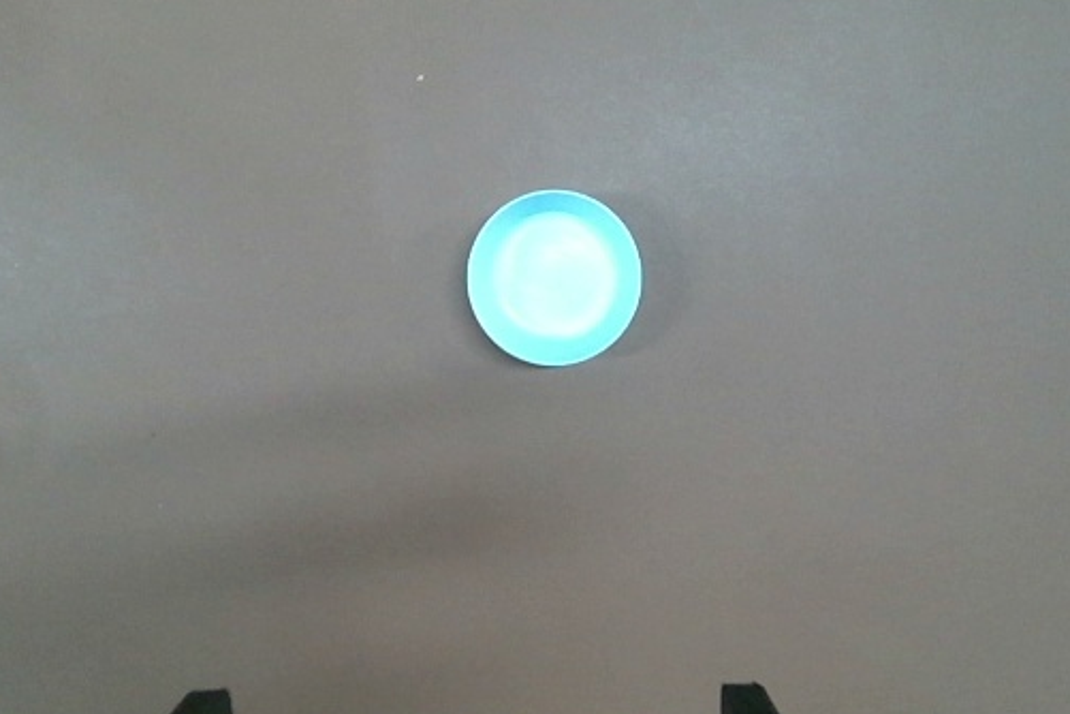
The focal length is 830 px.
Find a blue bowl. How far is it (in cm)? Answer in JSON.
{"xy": [554, 268], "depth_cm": 60.7}
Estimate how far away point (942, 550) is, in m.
0.632
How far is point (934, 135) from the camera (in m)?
0.577
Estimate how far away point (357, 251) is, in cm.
61.0
